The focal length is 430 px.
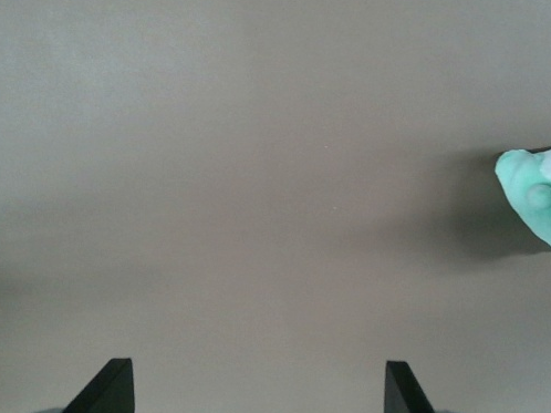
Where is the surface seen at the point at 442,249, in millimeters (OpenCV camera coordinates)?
(193, 50, 487)

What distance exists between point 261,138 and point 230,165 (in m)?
0.045

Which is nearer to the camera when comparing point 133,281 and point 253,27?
point 253,27

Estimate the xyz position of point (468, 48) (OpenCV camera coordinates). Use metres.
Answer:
(0.196, -0.161, 0.427)

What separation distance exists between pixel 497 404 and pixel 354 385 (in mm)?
190

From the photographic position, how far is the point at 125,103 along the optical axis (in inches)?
18.29

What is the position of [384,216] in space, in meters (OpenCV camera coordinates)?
(0.124, 0.011, 0.481)

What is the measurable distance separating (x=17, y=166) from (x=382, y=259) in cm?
43.0

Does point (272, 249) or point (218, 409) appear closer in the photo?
point (272, 249)

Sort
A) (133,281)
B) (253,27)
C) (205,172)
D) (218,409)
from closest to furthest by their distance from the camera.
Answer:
(253,27)
(205,172)
(133,281)
(218,409)

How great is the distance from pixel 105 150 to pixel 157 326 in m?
0.224

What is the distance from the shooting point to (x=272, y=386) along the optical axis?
553 millimetres

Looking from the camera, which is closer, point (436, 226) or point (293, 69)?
point (293, 69)

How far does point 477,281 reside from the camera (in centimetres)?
49.5

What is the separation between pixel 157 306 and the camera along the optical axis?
53.0 cm

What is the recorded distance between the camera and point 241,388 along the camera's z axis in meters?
0.556

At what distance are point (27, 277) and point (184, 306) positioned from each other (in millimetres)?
195

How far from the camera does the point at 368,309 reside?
1.688 ft

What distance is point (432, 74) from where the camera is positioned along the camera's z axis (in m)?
0.437

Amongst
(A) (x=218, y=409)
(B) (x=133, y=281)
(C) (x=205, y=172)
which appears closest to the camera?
(C) (x=205, y=172)

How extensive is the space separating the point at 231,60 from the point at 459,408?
1.690 ft

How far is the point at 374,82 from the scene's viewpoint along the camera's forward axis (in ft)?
1.452

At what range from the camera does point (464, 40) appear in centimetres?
42.5
